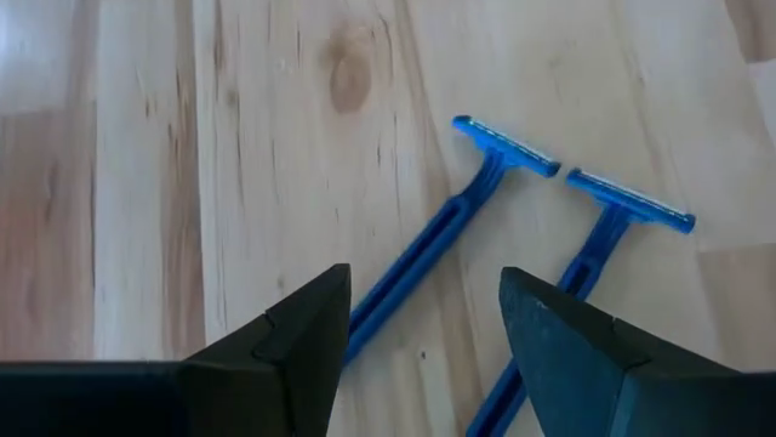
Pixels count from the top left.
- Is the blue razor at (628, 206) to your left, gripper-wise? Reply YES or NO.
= NO
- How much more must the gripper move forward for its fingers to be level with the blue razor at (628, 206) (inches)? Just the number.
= 1.1
